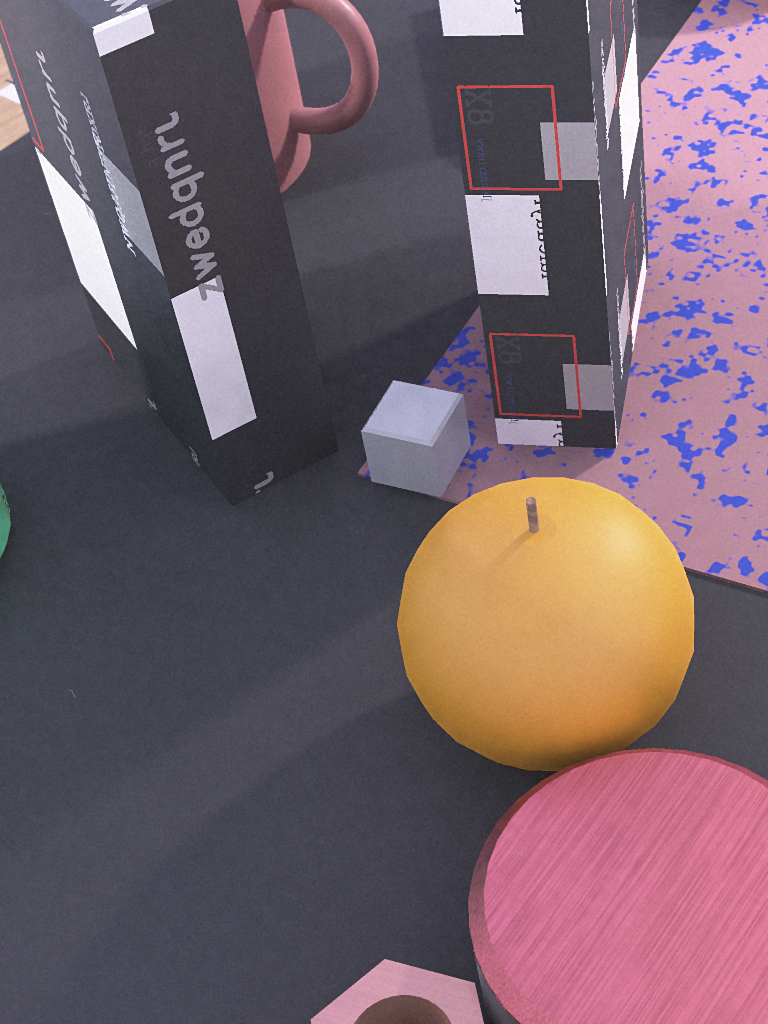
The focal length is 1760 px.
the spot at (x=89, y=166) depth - 50.4 cm
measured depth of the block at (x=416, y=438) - 52.6 cm
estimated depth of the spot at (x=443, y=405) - 53.4 cm
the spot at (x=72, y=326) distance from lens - 62.8 cm
